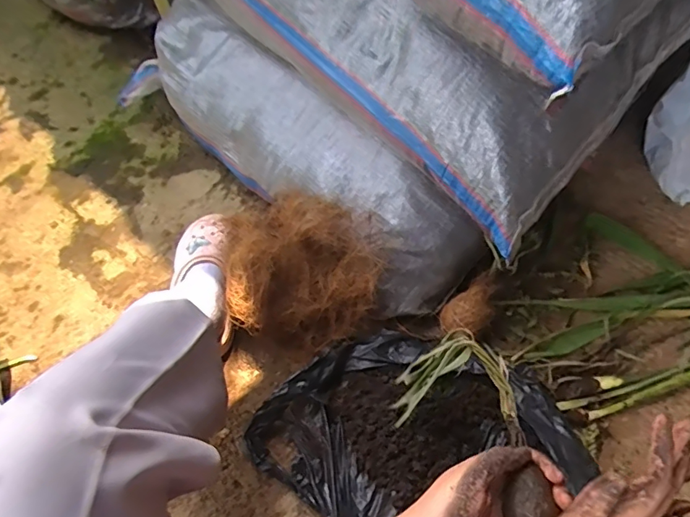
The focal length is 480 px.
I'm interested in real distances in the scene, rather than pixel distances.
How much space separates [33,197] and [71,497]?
846 mm

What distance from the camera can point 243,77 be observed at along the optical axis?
860mm

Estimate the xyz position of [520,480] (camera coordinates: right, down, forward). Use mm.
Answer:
(129, 165, 346)

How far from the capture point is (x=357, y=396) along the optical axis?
2.293ft

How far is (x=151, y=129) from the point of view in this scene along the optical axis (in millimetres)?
1060

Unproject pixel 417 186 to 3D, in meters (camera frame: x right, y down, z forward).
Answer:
(0.103, -0.103, 0.717)

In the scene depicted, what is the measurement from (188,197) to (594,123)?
2.303 feet

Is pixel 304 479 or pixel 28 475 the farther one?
pixel 304 479

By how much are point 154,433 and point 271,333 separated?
378mm

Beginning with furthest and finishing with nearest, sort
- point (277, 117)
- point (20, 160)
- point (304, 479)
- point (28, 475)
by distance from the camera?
point (20, 160) > point (277, 117) > point (304, 479) > point (28, 475)

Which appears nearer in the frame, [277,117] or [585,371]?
[585,371]

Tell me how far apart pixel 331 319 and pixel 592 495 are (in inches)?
18.38

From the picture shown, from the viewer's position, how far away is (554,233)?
83.6cm

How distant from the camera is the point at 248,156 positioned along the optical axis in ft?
2.850

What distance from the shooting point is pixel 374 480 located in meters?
0.638

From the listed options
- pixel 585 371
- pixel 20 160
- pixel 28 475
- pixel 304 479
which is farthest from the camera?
pixel 20 160

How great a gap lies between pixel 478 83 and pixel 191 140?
64.4 centimetres

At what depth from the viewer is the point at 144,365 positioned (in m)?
0.402

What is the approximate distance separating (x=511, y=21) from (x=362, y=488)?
572 mm

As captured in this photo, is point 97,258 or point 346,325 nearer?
point 346,325

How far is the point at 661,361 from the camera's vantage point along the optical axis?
2.354ft

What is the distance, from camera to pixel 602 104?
60.8 cm

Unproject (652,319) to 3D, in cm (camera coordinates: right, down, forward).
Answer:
(46.5, 9.5, 74.2)
